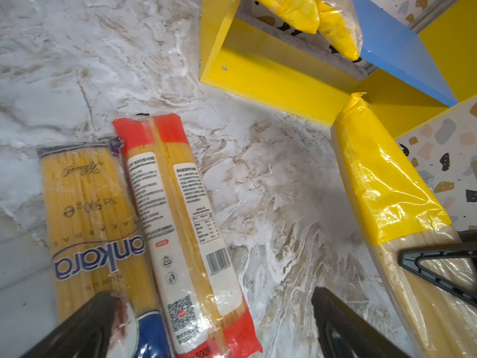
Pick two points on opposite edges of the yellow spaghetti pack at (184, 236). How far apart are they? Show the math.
Real size ≈ 7.9 cm
Opposite edges: (149, 249), (217, 226)
Size in pixels = √((217 - 149)² + (249 - 226)²) = 72 px
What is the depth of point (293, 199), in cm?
33.6
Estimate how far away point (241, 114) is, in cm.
35.7
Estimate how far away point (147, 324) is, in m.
0.176
